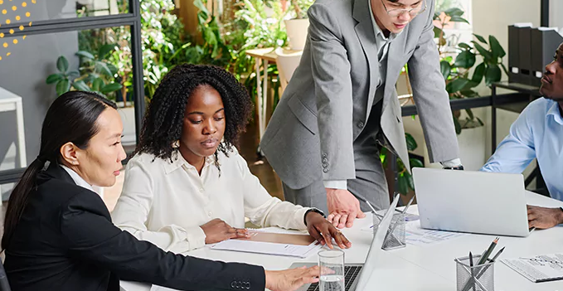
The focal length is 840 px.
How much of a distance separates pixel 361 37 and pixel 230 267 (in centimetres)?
95

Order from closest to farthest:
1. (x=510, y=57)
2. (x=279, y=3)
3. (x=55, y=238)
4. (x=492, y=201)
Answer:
(x=55, y=238), (x=492, y=201), (x=510, y=57), (x=279, y=3)

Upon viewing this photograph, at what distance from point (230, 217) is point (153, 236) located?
0.32 m

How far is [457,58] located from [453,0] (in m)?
0.32

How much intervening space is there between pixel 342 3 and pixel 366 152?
56cm

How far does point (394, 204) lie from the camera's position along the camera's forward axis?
2.01 meters

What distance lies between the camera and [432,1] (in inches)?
103

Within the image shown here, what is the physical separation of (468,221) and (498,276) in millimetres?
335

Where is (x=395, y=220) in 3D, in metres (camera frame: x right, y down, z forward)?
(0.30, 0.19, 2.18)

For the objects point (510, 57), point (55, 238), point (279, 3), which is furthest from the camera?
point (279, 3)

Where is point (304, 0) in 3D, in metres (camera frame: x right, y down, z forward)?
(0.16, -1.02, 5.96)

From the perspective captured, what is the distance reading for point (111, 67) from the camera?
360 cm

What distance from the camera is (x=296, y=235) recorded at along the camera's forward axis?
7.58 ft

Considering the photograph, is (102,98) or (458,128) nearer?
(102,98)

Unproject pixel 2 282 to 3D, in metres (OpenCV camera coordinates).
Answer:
(-0.51, 0.25, 1.56)

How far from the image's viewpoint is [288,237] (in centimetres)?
230

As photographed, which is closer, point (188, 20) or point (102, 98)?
point (102, 98)

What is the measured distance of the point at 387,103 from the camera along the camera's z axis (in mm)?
2677

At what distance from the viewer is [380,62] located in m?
2.59

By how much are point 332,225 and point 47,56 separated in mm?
1739

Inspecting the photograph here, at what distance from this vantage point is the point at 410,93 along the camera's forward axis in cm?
429

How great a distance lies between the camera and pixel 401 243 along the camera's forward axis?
2187 millimetres

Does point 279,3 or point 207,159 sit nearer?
point 207,159
